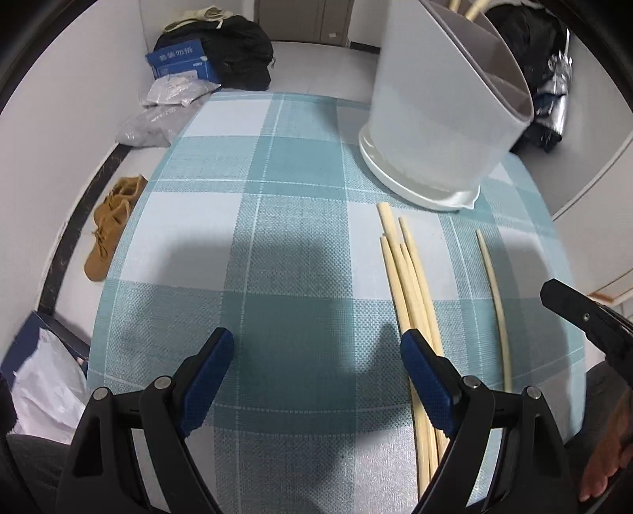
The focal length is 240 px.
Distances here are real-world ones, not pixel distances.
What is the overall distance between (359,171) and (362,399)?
16.0 centimetres

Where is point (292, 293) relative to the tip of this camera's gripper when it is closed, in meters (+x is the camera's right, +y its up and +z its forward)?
(-0.013, 0.022, 0.001)

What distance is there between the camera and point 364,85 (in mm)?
1105

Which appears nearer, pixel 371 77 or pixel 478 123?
pixel 478 123

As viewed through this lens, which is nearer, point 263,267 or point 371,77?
point 263,267

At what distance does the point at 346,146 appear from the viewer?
191mm

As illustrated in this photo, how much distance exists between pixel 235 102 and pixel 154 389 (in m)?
0.268

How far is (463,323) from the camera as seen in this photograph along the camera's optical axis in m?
0.134

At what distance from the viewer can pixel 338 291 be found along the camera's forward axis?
0.135 m

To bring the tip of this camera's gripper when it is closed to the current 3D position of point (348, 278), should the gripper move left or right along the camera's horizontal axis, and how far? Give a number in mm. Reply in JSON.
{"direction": "right", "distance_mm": 19}

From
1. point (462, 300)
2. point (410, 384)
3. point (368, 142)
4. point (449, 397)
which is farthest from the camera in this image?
point (368, 142)

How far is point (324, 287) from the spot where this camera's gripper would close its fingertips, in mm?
26

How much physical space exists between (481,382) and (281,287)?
4.23 inches

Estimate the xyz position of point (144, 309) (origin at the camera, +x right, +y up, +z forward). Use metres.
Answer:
(-0.099, -0.023, 0.115)

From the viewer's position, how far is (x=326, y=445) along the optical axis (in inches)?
3.90

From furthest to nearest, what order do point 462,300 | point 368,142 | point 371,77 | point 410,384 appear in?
point 371,77, point 368,142, point 462,300, point 410,384

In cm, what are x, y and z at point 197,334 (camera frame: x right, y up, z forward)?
(-6.3, -3.4, 11.5)

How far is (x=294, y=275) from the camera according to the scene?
0.447 feet

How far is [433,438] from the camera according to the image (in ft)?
0.331

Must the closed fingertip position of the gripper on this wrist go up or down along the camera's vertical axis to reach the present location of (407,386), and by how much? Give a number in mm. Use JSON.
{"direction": "down", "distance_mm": 29}

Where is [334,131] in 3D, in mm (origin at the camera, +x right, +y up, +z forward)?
(17, 128, 200)

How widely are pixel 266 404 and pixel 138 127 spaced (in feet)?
3.489

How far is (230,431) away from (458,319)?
0.148 meters

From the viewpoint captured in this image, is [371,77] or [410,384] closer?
[410,384]

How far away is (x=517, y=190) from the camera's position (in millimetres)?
209

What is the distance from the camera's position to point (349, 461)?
96 mm

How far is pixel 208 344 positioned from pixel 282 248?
71mm
